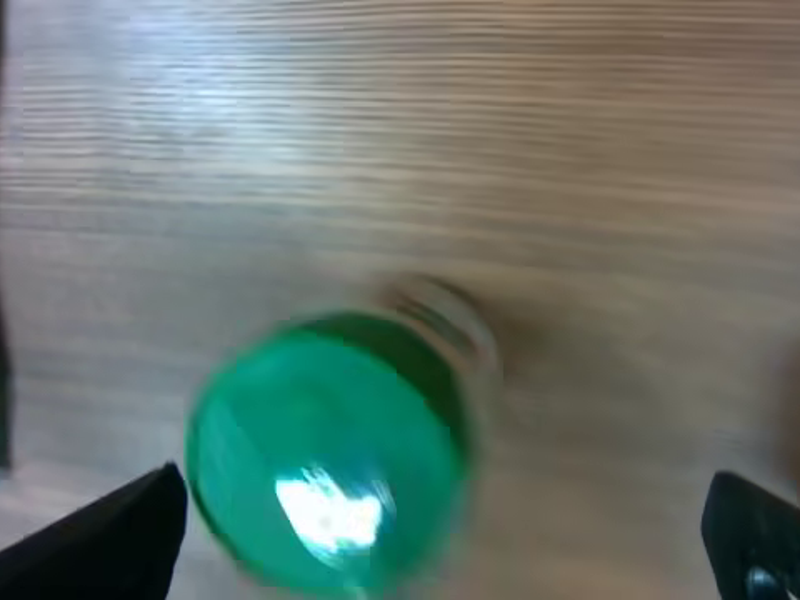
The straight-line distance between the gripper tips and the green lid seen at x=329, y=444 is 3.2 centimetres.
